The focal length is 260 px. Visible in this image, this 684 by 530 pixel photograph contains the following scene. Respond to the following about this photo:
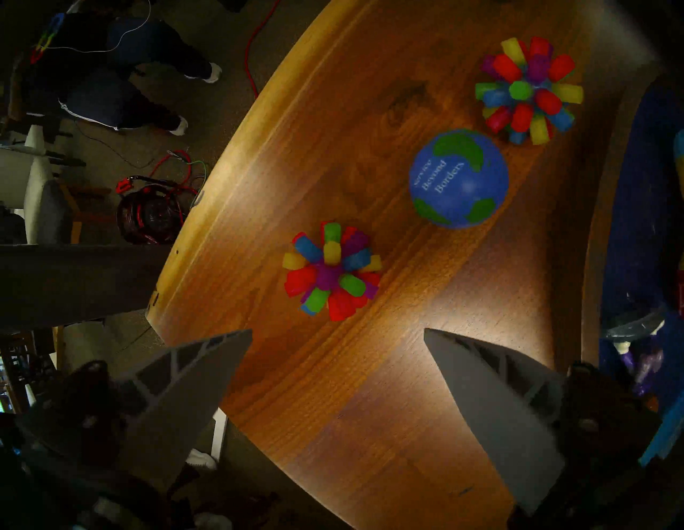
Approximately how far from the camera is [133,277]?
35.9cm

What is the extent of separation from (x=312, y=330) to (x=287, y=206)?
0.398ft

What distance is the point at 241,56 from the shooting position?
115.1 centimetres

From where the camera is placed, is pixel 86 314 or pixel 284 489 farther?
pixel 284 489

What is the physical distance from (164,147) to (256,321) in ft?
5.100

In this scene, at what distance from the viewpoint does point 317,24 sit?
0.233 meters

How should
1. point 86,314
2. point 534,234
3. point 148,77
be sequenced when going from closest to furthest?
point 534,234 → point 86,314 → point 148,77

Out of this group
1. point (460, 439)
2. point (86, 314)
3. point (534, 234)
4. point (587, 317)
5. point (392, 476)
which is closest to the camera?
point (587, 317)

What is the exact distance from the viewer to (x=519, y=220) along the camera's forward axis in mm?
185

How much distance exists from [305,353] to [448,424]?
0.142 metres

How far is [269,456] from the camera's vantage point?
0.268m

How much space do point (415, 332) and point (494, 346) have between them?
13.5 centimetres

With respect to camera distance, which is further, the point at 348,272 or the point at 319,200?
the point at 319,200

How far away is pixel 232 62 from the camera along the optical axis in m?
1.171

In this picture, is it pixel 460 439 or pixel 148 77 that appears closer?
pixel 460 439

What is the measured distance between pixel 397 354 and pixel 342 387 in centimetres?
6.3

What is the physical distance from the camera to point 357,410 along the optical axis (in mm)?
232

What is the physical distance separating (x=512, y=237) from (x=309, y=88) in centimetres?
22.6

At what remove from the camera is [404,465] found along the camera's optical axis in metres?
0.218

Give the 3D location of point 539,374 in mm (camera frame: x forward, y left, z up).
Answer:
(64, -57, -31)

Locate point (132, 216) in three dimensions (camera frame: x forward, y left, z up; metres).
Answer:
(1.031, 0.895, 0.202)

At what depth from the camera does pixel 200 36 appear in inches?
49.26

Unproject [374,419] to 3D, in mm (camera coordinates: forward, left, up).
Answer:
(226, -34, -144)
